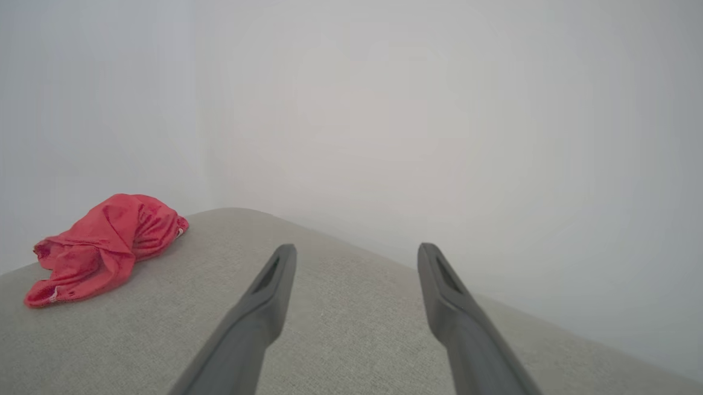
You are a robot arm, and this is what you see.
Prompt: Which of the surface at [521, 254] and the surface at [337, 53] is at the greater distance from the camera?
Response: The surface at [337, 53].

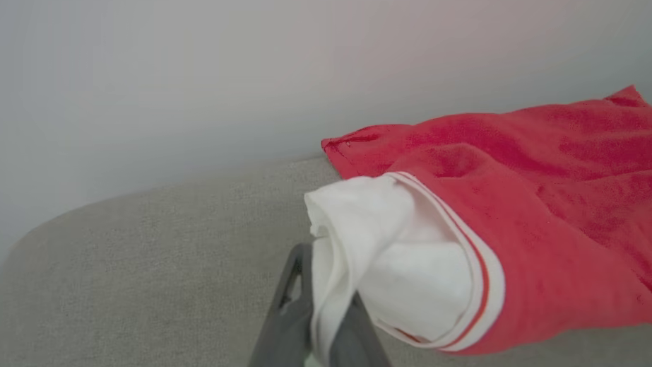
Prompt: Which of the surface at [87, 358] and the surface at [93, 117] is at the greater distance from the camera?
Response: The surface at [93, 117].

